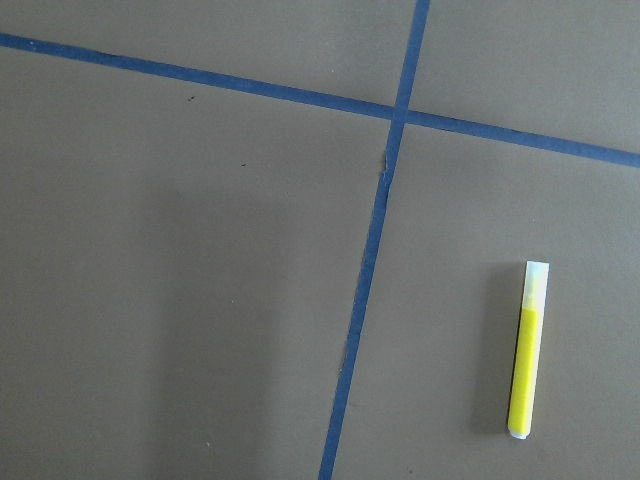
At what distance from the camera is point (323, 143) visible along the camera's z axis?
1.164 ft

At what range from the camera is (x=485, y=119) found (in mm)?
352

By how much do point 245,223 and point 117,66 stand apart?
6.15 inches

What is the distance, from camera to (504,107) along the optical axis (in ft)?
1.15

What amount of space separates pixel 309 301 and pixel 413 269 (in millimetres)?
84

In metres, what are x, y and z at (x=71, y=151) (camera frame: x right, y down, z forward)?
(-0.194, -0.068, 0.359)

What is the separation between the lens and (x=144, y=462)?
1.199 feet

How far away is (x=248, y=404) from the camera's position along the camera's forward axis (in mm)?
362

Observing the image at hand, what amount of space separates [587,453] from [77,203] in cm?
44.4

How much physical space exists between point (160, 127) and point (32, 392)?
23.4 cm

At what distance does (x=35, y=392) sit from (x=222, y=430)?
0.499 ft

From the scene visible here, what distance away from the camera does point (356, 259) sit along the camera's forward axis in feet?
1.17

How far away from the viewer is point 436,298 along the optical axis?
35.7 centimetres

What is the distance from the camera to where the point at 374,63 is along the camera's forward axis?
1.155 ft

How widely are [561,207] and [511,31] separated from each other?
139mm

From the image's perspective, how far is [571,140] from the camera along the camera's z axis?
35.1 cm

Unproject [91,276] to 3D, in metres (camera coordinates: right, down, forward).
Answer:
(-0.179, 0.030, 0.361)

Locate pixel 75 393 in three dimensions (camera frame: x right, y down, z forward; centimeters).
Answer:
(-19.4, 12.3, 36.5)
